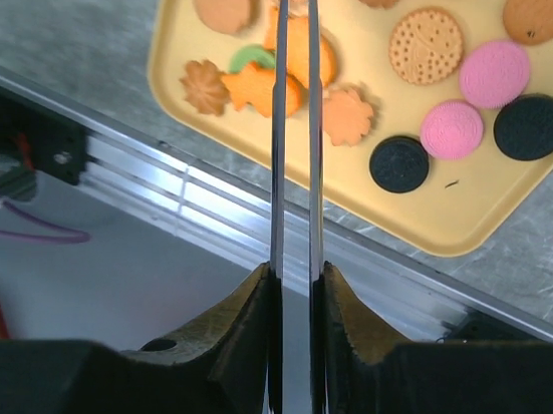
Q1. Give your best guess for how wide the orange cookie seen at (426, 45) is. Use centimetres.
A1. The real-world width of the orange cookie seen at (426, 45) is close to 4.7 cm.

